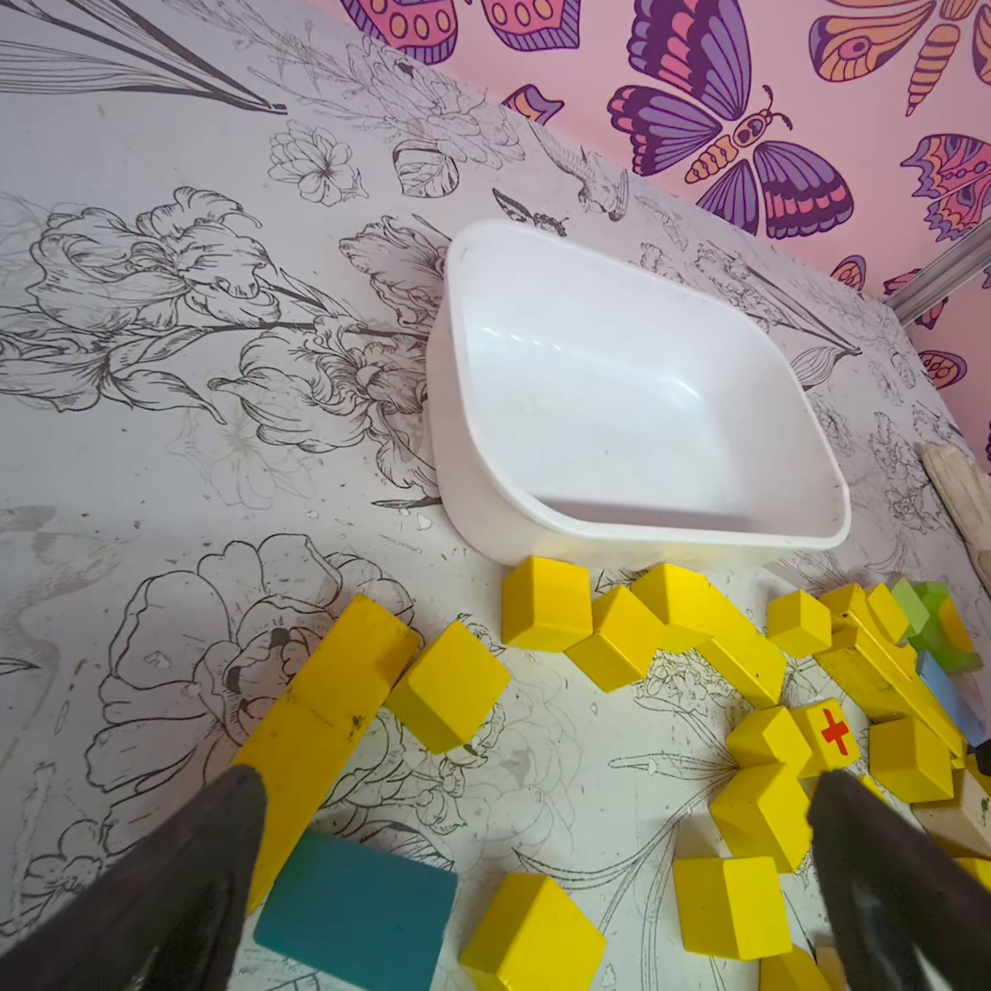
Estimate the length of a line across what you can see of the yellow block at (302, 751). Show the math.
True size: about 3.0 cm
Endpoints: (258, 725), (339, 774)
Size in the image = sqrt((339 - 258)^2 + (774 - 725)^2) = 95 px
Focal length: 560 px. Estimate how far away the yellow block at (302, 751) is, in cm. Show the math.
Distance = focal length * true size / size in the image = 560 * 3.0 / 95 = 17.7 cm
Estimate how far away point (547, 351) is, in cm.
34.3
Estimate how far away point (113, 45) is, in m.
0.29
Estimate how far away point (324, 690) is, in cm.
18.9
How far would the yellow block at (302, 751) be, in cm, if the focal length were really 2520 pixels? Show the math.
Distance = focal length * true size / size in the image = 2520 * 3.0 / 95 = 79.6 cm
